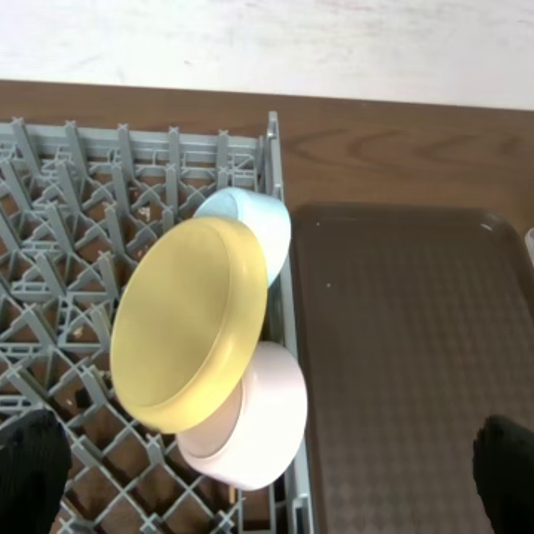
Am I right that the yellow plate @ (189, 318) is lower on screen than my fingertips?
No.
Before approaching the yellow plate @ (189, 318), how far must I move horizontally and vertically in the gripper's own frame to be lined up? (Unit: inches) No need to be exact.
It's 2 in left and 5 in down in the gripper's frame.
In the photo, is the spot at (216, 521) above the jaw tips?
No.
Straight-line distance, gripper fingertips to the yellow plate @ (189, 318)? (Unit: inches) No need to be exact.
It's 11 in.
